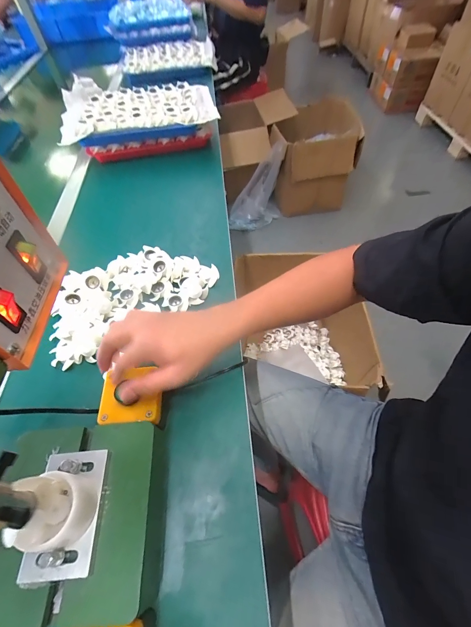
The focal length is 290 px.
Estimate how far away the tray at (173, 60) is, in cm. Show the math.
Opposite edges: (118, 66), (214, 50)
Real size ≈ 38.9 cm
Apparent size = √((214 - 118)² + (66 - 50)²) = 97 px
Depth = focal length × real size / apparent size = 290 × 38.9 / 97 = 116.3 cm
